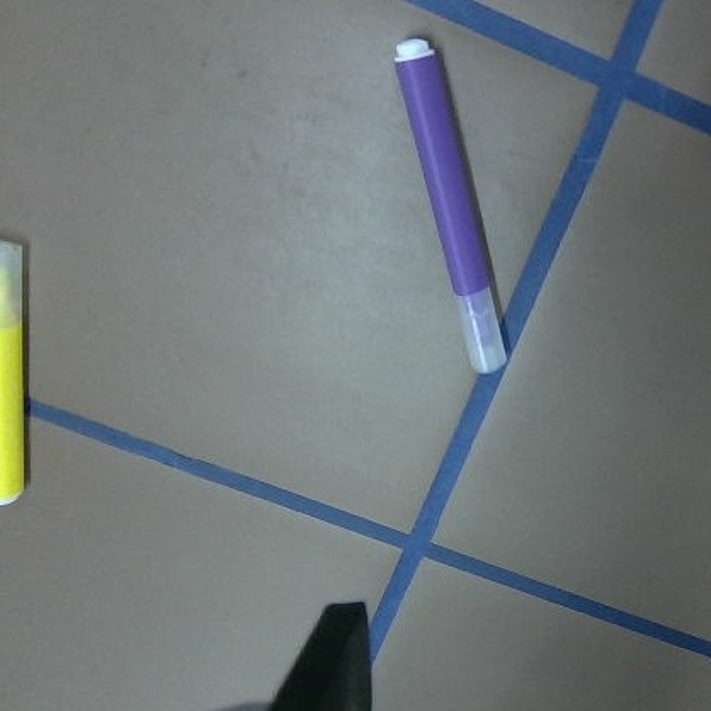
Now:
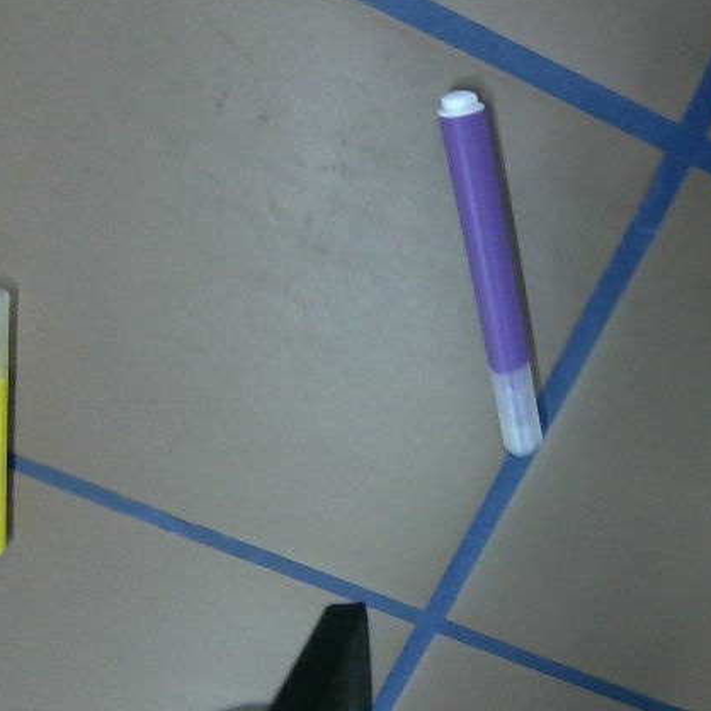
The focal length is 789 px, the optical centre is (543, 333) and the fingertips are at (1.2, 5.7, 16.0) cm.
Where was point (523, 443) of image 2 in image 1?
[488, 362]
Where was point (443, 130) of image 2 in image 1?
[399, 76]
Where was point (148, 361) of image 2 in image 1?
[147, 305]
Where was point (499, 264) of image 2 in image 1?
[456, 197]
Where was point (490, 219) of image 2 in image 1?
[445, 153]
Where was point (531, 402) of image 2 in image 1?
[493, 323]
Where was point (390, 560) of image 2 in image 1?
[375, 485]
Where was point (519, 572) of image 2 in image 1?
[495, 491]
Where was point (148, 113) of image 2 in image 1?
[140, 75]
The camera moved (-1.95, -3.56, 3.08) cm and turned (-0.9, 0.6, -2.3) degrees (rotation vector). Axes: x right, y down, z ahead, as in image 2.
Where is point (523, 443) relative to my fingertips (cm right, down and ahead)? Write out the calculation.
Same point in image 1: (488, 362)
Lens distortion: small
Corrected for the turn = (488, 362) rotated by (0.9, -0.6, 2.3) degrees = (479, 347)
Parallax in y = 347 - 443 = -96 px
Pixels from centre = 347 - 333 = 14 px
Depth = (focal length · move down - pixels from centre · move ahead) / parallax = (789 · (-3.56) - 14 · 3.08) / (-96) = (-2808.84 - 43.12) / (-96) = -2851.96 / (-96) = 29.7 cm
Right of the camera = (x - centre x) · depth / focal length = (523 - 543) · 29.7 / 789 = -0.8 cm
Down from the camera = (y - centre y) · depth / focal length = (443 - 333) · 29.7 / 789 = 4.1 cm
From the fingertips = (right, down, depth) - fingertips = (-0.8, 4.1, 29.7) - (1.2, 5.7, 16.0) = (-2.0, -1.6, 13.7) cm
Would the fingertips close on that exact spot? no
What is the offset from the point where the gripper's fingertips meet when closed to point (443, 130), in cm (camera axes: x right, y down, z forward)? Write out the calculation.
Same point in image 1: (399, 76)
Lens distortion: small
Corrected for the turn = (399, 76) rotated by (0.9, -0.6, 2.3) degrees = (400, 56)
Parallax in y = 56 - 130 = -74 px
Pixels from centre = 56 - 333 = -277 px
Depth = (focal length · move down - pixels from centre · move ahead) / parallax = (789 · (-3.56) - (-277) · 3.08) / (-74) = (-2808.84 - (-853.16)) / (-74) = -1955.68 / (-74) = 26.4 cm
Right of the camera = (x - centre x) · depth / focal length = (443 - 543) · 26.4 / 789 = -3.3 cm
Down from the camera = (y - centre y) · depth / focal length = (130 - 333) · 26.4 / 789 = -6.8 cm
From the fingertips = (right, down, depth) - fingertips = (-3.3, -6.8, 26.4) - (1.2, 5.7, 16.0) = (-4.5, -12.5, 10.4) cm
Would the fingertips close on that exact spot? no
